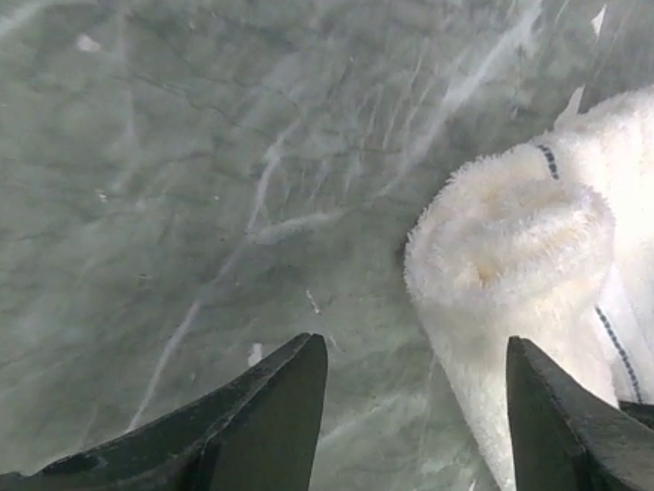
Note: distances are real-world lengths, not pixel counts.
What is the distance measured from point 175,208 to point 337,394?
0.254 ft

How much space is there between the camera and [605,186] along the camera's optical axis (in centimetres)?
21.5

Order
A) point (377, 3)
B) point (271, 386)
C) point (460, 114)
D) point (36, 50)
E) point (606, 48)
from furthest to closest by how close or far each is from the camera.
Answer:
point (606, 48)
point (460, 114)
point (377, 3)
point (36, 50)
point (271, 386)

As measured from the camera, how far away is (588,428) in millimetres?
83

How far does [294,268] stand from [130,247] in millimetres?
44

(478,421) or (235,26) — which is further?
(478,421)

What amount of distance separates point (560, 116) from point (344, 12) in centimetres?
9.1

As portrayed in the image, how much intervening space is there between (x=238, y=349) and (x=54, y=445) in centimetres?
5.0

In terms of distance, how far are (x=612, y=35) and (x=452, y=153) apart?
8.3 centimetres

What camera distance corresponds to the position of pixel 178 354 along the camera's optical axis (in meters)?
0.180

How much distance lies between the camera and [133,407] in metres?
0.178

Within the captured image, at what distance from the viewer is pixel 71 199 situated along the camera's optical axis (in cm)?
16.1

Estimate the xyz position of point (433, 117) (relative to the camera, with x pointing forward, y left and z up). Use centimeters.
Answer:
(20.0, -3.3, 4.0)

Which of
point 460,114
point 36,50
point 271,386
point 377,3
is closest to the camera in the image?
point 271,386

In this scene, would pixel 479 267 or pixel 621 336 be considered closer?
pixel 479 267

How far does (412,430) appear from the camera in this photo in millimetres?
223

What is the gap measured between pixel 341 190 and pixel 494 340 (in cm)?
6.5

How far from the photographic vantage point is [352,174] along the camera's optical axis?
19.2 centimetres

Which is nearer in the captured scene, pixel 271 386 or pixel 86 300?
pixel 271 386

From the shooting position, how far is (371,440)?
216 mm

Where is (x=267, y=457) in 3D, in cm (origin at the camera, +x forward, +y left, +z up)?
(10.1, 0.9, -3.3)

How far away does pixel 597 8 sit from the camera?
0.723ft

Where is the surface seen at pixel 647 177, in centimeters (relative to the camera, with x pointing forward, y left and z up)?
(22.6, -11.9, 2.6)
